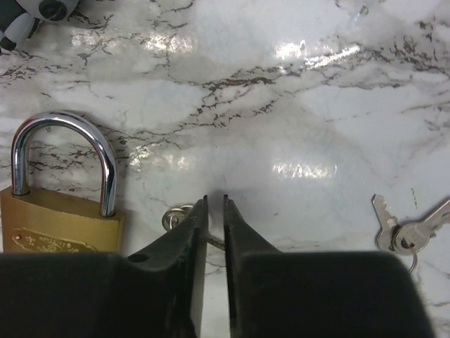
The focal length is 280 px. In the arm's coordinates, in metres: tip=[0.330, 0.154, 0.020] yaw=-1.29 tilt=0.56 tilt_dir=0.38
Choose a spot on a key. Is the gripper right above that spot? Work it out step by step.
Key: pixel (413, 235)
Spot straight below the gripper: (216, 201)
Error right in the picture ~ 0.111 m
Error up in the picture ~ -0.020 m
Picture right, in the arm's axes = (cos(yaw), sin(yaw)) = (cos(-1.29), sin(-1.29)) = (0.277, -0.961)
Picture up, in the arm's axes = (-sin(yaw), cos(yaw)) = (0.961, 0.277)
Move = error right * picture right + error up * picture up = 0.111 * (0.277, -0.961) + (-0.020) * (0.961, 0.277) = (0.012, -0.112) m
Target = tip + move = (0.330, 0.154) + (0.012, -0.112) = (0.342, 0.042) m
Length of the move = sqrt(0.012**2 + (-0.112)**2) = 0.113 m
Lined up (within 0.02 m)? 0.113 >= 0.02, so no
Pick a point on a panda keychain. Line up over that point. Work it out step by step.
Panda keychain: pixel (19, 14)
Spot straight below the gripper: (216, 201)
Error right in the picture ~ -0.078 m
Error up in the picture ~ 0.091 m
Picture right, in the arm's axes = (cos(yaw), sin(yaw)) = (cos(-1.29), sin(-1.29)) = (0.277, -0.961)
Picture up, in the arm's axes = (-sin(yaw), cos(yaw)) = (0.961, 0.277)
Move = error right * picture right + error up * picture up = -0.078 * (0.277, -0.961) + 0.091 * (0.961, 0.277) = (0.066, 0.100) m
Target = tip + move = (0.330, 0.154) + (0.066, 0.100) = (0.396, 0.254) m
Length of the move = sqrt(0.066**2 + 0.100**2) = 0.120 m
Lined up to begin with (within 0.02 m)? 0.120 >= 0.02, so no
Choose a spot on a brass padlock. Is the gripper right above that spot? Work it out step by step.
Brass padlock: pixel (44, 221)
Spot straight below the gripper: (216, 201)
Error right in the picture ~ -0.091 m
Error up in the picture ~ -0.006 m
Picture right, in the arm's axes = (cos(yaw), sin(yaw)) = (cos(-1.29), sin(-1.29)) = (0.277, -0.961)
Picture up, in the arm's axes = (-sin(yaw), cos(yaw)) = (0.961, 0.277)
Move = error right * picture right + error up * picture up = -0.091 * (0.277, -0.961) + (-0.006) * (0.961, 0.277) = (-0.031, 0.086) m
Target = tip + move = (0.330, 0.154) + (-0.031, 0.086) = (0.299, 0.240) m
Length of the move = sqrt((-0.031)**2 + 0.086**2) = 0.091 m
Lined up (within 0.02 m)? 0.091 >= 0.02, so no
